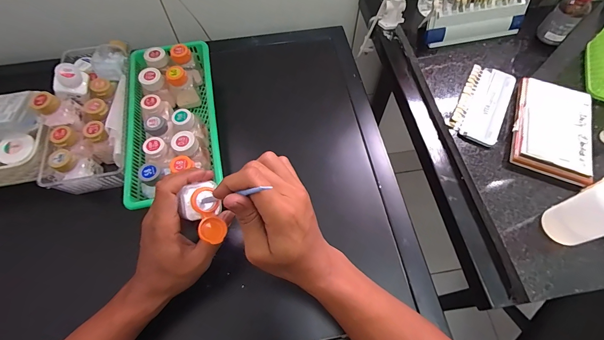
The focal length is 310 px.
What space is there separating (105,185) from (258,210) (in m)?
0.32

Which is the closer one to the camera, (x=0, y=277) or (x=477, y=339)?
(x=0, y=277)

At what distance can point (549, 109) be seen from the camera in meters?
0.43

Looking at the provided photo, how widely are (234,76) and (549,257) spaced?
0.55 metres

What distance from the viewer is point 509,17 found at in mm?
518

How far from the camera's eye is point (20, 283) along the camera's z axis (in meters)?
0.56

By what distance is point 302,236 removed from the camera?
29.1cm

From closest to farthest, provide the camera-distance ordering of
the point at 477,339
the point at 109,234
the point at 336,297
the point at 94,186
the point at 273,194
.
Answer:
the point at 273,194 → the point at 336,297 → the point at 94,186 → the point at 109,234 → the point at 477,339

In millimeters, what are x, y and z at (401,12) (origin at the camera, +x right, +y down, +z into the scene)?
(184, -291, 563)

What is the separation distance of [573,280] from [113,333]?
20.27 inches

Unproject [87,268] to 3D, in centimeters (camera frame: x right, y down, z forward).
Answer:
(-45.6, 20.8, 64.7)

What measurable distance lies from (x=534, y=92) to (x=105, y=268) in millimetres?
876

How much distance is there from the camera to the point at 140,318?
34.3 centimetres

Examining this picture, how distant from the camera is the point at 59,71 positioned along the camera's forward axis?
438 millimetres

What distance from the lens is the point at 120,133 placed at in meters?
0.45

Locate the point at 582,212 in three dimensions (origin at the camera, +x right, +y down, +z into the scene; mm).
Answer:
(295, 45, 320)

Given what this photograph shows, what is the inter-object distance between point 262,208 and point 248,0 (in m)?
0.62

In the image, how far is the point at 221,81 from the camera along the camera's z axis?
0.56 m

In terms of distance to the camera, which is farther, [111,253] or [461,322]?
[461,322]

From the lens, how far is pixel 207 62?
0.54 m

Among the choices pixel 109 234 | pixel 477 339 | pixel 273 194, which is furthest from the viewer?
pixel 477 339

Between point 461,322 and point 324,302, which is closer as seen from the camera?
point 324,302

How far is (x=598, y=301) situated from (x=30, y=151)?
43.91 inches
